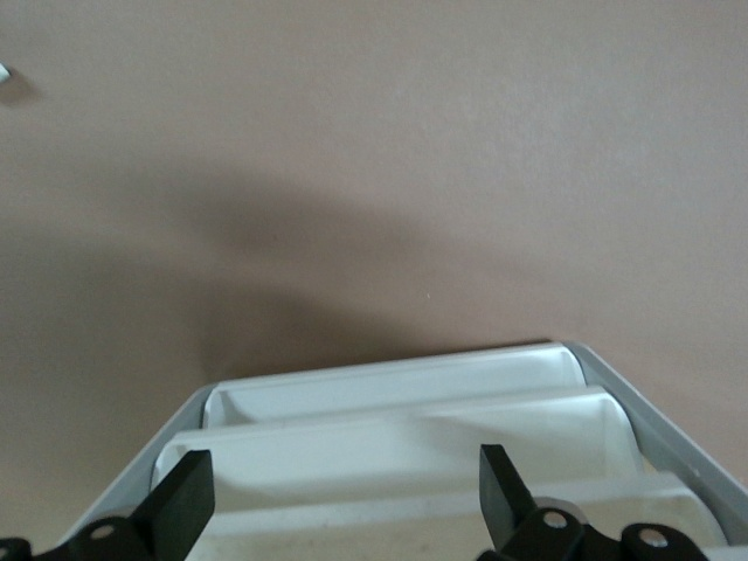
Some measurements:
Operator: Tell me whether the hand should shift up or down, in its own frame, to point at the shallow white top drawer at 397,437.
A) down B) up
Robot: A)
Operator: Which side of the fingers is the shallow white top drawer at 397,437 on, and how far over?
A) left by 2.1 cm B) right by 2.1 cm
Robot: B)
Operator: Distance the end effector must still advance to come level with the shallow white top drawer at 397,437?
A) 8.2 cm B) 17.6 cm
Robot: A)
